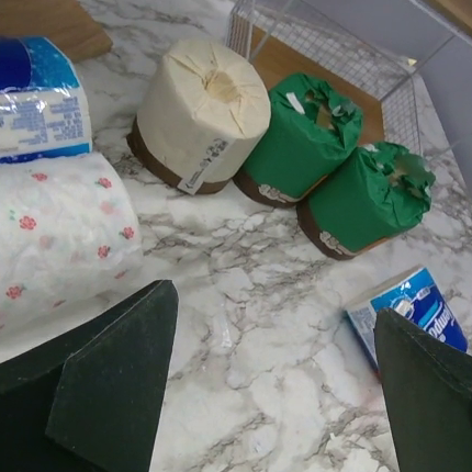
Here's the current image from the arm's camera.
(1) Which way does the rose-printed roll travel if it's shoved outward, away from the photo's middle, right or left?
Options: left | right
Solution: left
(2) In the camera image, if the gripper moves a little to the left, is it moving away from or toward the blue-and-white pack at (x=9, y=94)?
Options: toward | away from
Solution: toward
